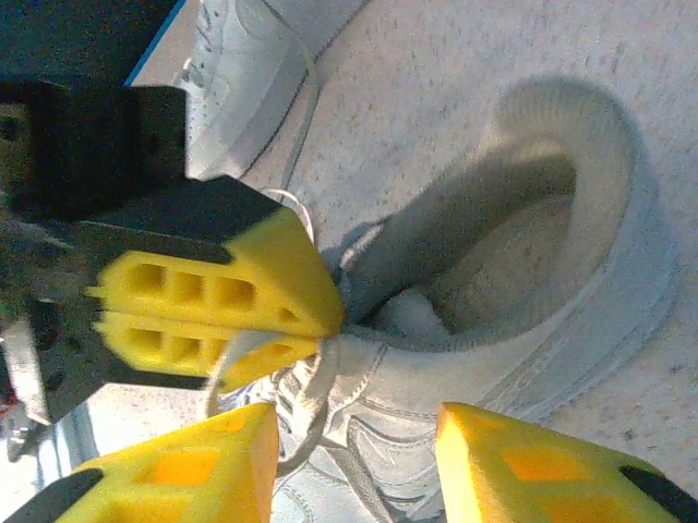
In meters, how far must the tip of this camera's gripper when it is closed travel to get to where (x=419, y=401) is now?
0.05

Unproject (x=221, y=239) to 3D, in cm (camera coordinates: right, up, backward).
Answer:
(-3.2, 0.7, -10.7)

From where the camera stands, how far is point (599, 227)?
109mm

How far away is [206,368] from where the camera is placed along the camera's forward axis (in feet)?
0.41

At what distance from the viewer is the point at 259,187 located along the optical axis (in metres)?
0.36

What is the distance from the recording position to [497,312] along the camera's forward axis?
0.622 ft

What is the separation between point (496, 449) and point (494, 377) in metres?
0.06

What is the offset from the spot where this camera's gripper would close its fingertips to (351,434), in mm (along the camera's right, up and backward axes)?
(-1, -26, -60)

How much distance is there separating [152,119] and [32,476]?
1.475 ft

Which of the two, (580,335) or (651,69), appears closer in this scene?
(580,335)

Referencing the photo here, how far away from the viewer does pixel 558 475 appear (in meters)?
0.07

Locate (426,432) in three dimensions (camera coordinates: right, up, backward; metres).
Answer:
(0.026, -0.056, -0.143)

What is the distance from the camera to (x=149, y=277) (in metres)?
0.12

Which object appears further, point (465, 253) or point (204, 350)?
point (465, 253)

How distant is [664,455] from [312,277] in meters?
0.15

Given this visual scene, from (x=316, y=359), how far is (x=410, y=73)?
0.24 metres

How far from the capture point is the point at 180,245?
10.5cm

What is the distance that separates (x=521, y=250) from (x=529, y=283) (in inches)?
0.61

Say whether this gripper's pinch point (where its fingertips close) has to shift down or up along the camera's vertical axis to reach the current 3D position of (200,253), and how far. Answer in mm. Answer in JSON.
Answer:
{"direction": "up", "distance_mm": 38}

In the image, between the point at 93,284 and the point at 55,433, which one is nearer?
the point at 93,284

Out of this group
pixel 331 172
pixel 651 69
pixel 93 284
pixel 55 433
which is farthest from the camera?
pixel 55 433

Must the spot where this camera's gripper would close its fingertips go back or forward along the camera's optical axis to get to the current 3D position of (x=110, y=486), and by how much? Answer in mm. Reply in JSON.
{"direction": "back", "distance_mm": 33}

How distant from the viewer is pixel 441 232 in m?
0.16

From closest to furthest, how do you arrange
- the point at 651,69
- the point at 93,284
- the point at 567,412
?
the point at 93,284 → the point at 567,412 → the point at 651,69

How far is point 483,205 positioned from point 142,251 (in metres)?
0.12

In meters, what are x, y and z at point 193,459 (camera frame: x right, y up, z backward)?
(-0.027, -0.033, -0.072)

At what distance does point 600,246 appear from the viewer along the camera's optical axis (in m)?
0.11
